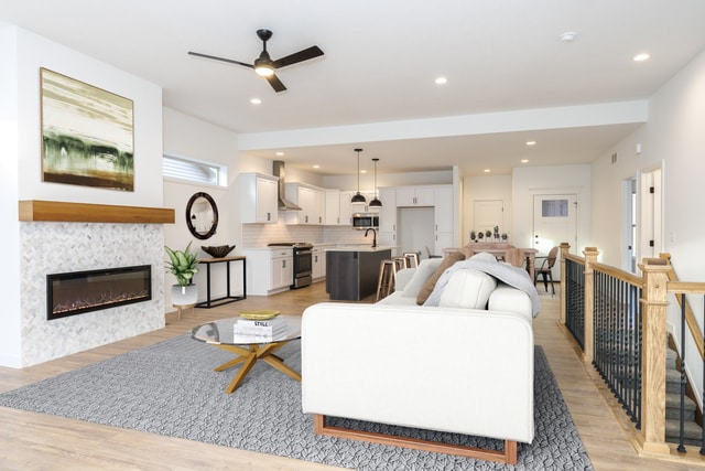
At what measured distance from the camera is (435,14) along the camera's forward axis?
3408 mm

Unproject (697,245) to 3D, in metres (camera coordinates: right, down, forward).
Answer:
(3.38, 0.10, 4.21)

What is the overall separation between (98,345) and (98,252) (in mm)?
953

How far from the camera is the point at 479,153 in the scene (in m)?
7.89

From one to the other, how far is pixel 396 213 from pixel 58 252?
730cm

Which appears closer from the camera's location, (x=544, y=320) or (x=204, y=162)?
(x=544, y=320)

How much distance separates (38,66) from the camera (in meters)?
3.84

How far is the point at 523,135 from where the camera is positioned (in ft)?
20.9

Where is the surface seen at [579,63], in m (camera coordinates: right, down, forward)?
(2.31, -1.74, 4.36)

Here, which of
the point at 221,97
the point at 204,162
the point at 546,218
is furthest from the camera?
the point at 546,218

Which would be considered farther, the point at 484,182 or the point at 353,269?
the point at 484,182

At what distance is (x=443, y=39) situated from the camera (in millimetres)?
3840

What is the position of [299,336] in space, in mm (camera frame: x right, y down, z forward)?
(-377, 714, 3029)

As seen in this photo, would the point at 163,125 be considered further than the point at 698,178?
Yes

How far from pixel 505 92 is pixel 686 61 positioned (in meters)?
1.76

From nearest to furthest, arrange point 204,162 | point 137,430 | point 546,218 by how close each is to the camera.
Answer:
point 137,430
point 204,162
point 546,218

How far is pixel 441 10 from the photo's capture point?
131 inches

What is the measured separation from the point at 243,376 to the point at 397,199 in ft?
24.6

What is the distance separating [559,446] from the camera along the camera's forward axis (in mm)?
2254

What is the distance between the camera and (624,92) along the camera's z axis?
17.3 ft

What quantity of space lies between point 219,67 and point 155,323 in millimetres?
3009

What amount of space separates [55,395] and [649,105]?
702 cm

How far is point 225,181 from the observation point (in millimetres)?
7262
